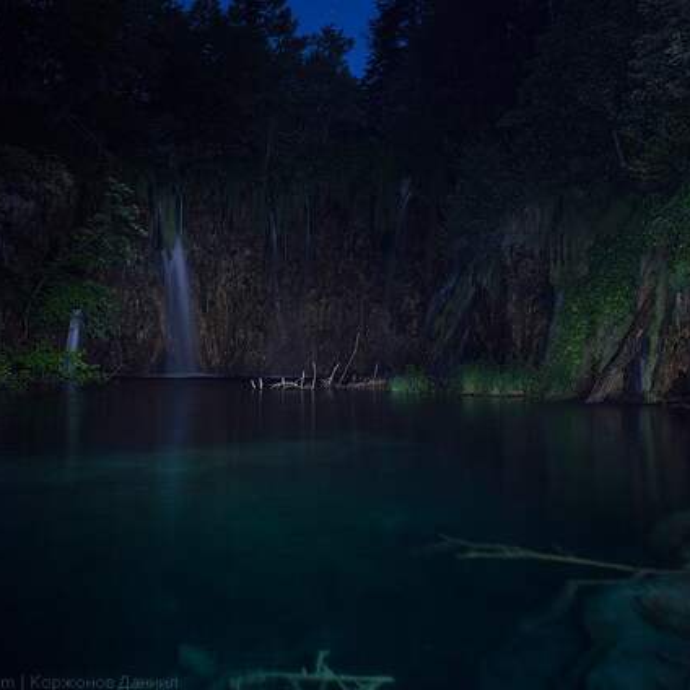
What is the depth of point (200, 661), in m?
2.95
